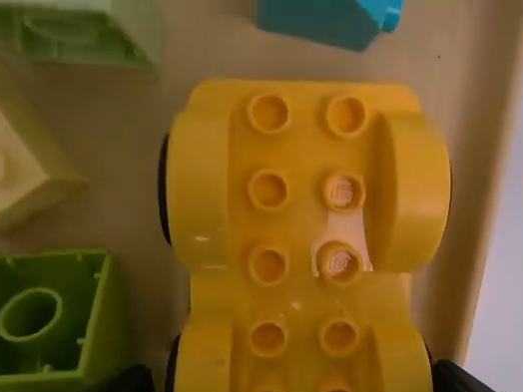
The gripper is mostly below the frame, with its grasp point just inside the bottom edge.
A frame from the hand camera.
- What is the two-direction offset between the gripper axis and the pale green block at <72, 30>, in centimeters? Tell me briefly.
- Move 4.6 cm to the left and 7.7 cm up.
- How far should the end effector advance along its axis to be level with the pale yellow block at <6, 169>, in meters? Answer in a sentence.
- The pale yellow block at <6, 169> lies ahead of the gripper tips, along the gripper axis, by 0.010 m.
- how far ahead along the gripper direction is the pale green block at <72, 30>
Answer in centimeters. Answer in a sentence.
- Along the tool axis, the pale green block at <72, 30> sits beyond the tool tip by 2.2 cm.
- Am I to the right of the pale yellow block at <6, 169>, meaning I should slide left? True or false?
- true
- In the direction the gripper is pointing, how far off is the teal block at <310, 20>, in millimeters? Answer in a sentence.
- In the pointing direction, the distance still to close between the jaws and the teal block at <310, 20> is 39 mm.
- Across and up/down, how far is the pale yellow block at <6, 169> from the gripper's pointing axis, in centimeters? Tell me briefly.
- Go 6.0 cm to the left and 5.1 cm up.
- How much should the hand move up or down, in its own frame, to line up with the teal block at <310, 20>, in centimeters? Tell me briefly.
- Move 8.0 cm up.
